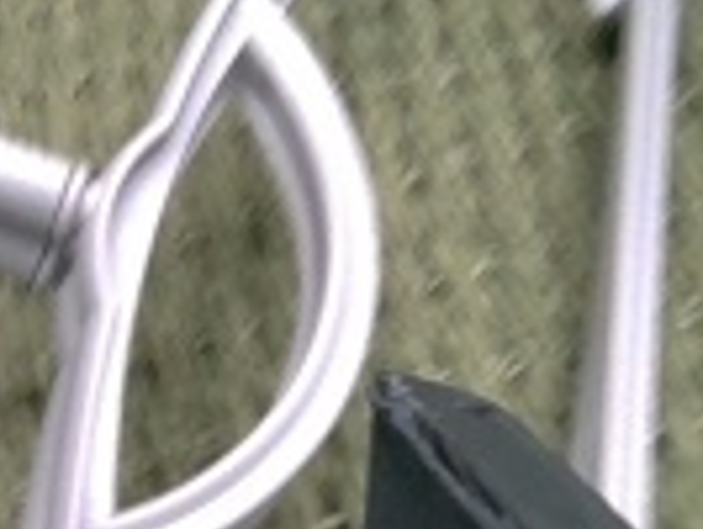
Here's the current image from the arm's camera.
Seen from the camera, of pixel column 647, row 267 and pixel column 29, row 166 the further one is pixel column 647, row 267.
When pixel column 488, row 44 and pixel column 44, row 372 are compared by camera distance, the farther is pixel column 488, row 44.
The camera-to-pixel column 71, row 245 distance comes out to 7.5 inches.
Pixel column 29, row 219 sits 7.3 inches from the camera.
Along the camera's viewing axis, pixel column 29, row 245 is 7.4 inches out.
